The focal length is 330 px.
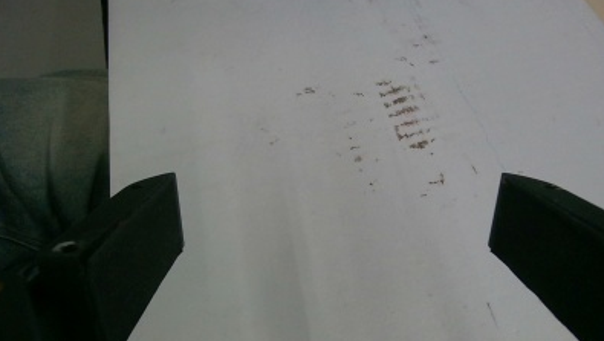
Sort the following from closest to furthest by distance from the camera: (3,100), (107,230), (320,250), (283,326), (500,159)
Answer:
(107,230) < (283,326) < (320,250) < (500,159) < (3,100)

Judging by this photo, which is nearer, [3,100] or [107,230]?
[107,230]

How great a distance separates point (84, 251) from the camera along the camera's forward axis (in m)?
0.058

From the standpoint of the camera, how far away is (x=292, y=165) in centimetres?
25.5

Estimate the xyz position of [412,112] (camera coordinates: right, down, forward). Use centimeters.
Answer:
(9.5, -5.0, 28.4)

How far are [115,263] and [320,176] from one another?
0.195 meters

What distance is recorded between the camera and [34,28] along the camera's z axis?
112.2 cm

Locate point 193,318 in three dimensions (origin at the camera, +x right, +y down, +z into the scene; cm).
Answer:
(-6.7, 9.2, 20.6)

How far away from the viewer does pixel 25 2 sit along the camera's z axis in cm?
116.7

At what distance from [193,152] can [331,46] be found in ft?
0.523

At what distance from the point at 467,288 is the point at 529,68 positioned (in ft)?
0.752

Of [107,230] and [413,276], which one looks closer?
[107,230]

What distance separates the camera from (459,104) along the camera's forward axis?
29.2 cm

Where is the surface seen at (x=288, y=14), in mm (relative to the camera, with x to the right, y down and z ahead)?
(-13, -152, 322)

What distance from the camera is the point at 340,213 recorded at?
242 mm

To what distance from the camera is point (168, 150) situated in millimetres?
253

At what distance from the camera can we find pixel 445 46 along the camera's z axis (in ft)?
1.050

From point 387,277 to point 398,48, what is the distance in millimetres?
212

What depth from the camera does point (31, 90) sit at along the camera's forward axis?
15.01 inches

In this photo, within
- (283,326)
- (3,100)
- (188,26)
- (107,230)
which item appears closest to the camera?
(107,230)

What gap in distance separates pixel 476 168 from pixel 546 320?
114mm

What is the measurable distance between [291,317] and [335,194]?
0.089m
